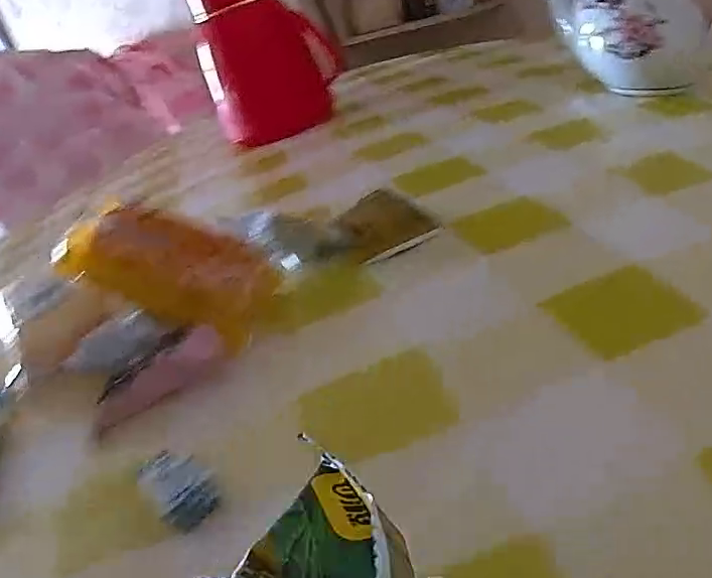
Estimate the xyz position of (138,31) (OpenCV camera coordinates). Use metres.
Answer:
(-0.528, -0.688, 1.437)

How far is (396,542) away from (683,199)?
0.970ft

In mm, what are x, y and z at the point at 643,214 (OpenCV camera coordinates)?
(154, -47, 313)

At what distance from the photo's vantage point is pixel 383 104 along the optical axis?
714 mm

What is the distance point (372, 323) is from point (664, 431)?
5.79 inches

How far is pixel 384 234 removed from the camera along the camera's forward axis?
0.35 m

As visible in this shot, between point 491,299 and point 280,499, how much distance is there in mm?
134

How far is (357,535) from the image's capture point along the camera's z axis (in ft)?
0.32

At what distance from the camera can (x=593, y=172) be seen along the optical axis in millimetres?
379

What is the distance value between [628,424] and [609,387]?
20mm

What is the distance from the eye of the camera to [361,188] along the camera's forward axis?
468 mm

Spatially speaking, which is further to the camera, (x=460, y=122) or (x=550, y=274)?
(x=460, y=122)

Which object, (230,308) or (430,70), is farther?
(430,70)

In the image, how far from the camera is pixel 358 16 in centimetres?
128.7

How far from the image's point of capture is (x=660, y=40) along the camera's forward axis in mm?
454

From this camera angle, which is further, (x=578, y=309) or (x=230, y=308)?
(x=230, y=308)

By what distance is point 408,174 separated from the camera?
0.46m
